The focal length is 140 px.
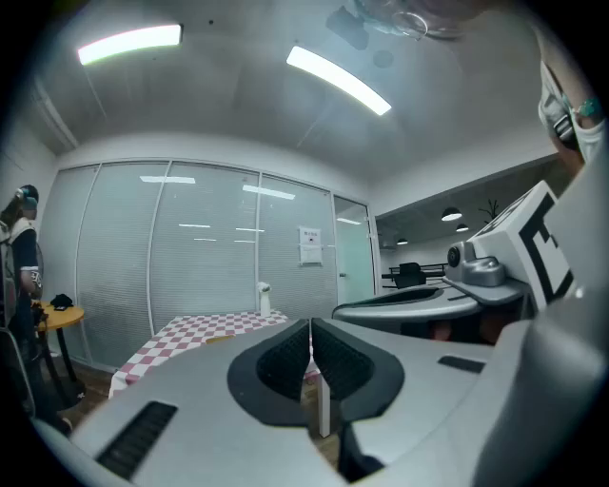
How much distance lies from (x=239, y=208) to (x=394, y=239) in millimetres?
5831

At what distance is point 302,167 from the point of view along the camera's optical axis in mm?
1989

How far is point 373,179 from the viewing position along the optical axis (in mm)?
2639

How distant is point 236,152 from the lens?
1.542m

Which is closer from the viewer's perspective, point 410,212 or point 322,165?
point 322,165

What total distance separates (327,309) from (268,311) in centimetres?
88.3

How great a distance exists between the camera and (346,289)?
202.3cm

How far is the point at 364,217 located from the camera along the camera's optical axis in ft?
8.333

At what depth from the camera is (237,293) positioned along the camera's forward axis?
131.6 centimetres

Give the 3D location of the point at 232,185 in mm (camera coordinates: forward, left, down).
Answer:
(1473, 831, -679)

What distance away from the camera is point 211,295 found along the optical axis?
1196mm

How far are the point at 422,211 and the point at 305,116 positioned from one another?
5.446 m

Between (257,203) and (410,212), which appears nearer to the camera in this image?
(257,203)

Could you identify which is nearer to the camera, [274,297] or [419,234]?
[274,297]

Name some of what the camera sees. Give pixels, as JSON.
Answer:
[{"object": "checked table", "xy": [182, 334]}]

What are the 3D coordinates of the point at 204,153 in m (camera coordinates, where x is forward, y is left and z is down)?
(1.339, 1.210, -1.087)

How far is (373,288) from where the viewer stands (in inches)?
91.70

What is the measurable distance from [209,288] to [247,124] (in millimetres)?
2259
